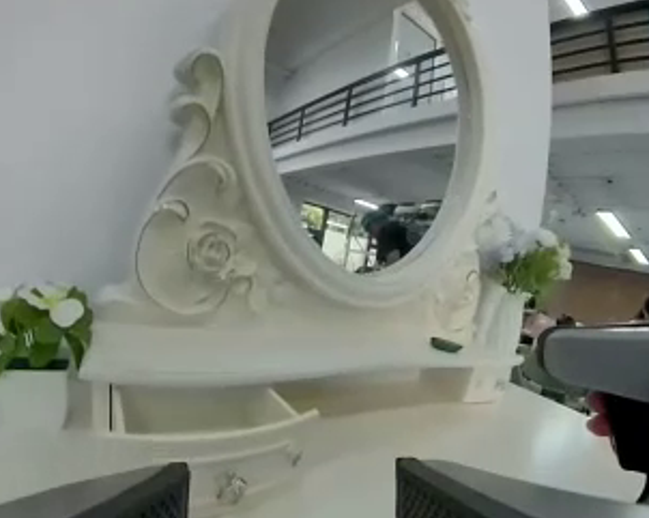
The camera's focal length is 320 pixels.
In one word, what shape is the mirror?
Oval
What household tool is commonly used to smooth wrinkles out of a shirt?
A clothes iron
Find the depth of the surface at (164, 121). Roughly is fine.
39 centimeters
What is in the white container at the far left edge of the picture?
A plant with white flowers
How much depth separates the drawer at (194, 420) from the surface at (454, 177)? Roughly is fine.
40 centimeters
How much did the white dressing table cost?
The photo doesn't show a price, so I can't tell.
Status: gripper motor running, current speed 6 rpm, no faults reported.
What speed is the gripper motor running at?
The gripper motor is running at 6 rpm.
what depth is the surface at (321, 437) at
Roughly is fine.
34 centimeters
